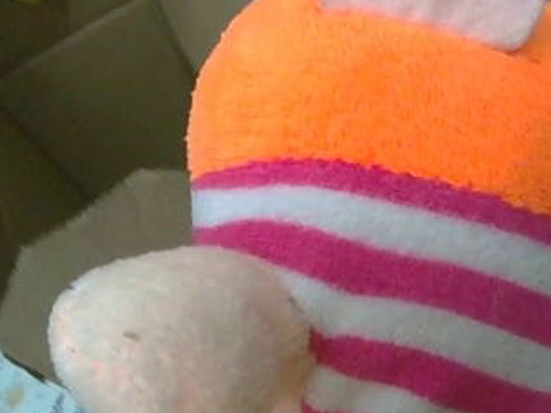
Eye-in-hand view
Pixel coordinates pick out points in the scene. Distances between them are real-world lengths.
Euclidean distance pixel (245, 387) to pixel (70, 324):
0.7 inches
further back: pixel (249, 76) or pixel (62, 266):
Pixel (62, 266)
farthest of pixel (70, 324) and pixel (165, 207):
Pixel (165, 207)
